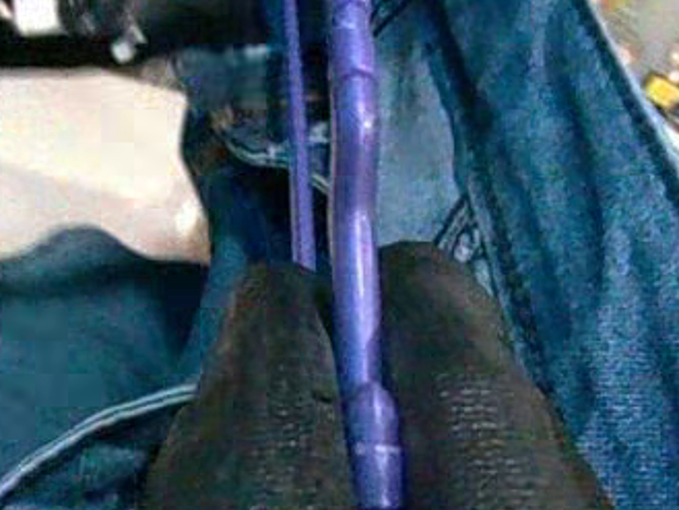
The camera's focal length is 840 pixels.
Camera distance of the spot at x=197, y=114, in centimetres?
Approximately 23.9 cm.
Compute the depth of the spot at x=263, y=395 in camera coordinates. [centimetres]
The spot at x=263, y=395 sits about 6.6 cm away.
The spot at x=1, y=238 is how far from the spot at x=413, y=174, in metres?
It's about 0.301 m.
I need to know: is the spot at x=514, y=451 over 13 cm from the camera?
No
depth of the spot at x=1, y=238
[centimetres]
Depth: 40.3 cm.
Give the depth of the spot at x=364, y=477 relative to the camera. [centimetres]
6.9 cm, roughly.
